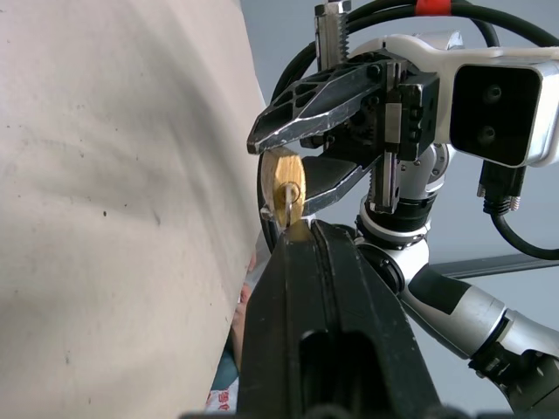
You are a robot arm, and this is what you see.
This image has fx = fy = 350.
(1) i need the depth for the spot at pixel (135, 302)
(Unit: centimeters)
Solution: Close to 16 cm.
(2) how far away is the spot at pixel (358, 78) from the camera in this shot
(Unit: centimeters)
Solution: 13 cm.
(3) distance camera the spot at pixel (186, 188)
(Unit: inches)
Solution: The spot at pixel (186, 188) sits about 10 in away.
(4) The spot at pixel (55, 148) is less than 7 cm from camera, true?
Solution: no
